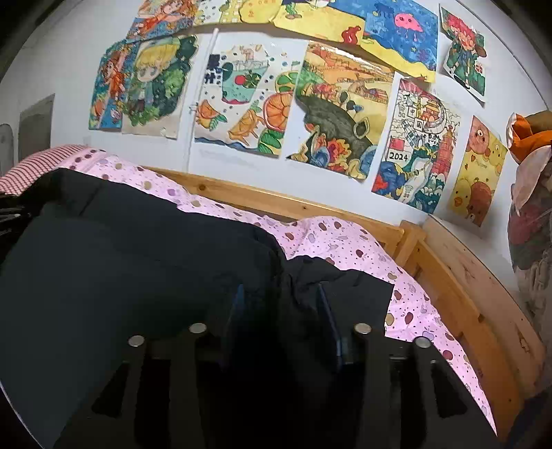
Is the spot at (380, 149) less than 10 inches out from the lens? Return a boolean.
false

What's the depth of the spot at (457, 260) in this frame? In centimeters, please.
38.1 centimeters

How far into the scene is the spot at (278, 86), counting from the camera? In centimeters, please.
47.4 centimeters

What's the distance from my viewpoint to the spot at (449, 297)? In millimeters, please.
353 millimeters

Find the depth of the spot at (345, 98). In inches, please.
18.4 inches

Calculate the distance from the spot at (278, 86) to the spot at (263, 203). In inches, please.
12.9 inches

